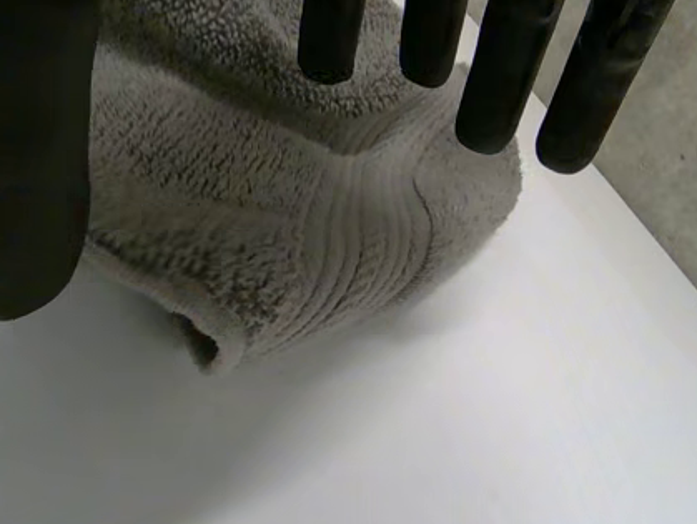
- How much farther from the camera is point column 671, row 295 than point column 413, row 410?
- 9.7 in
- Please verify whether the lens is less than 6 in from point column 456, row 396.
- no
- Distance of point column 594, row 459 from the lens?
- 10.3 in
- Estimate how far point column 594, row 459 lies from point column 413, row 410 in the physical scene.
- 3.5 in
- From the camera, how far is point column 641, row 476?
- 10.8 in
